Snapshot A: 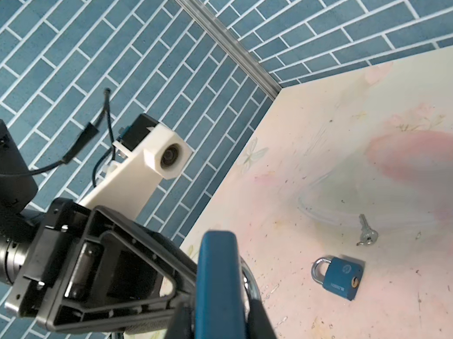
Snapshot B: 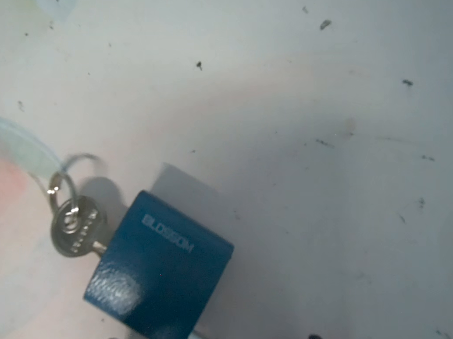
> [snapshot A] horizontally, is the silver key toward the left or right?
right
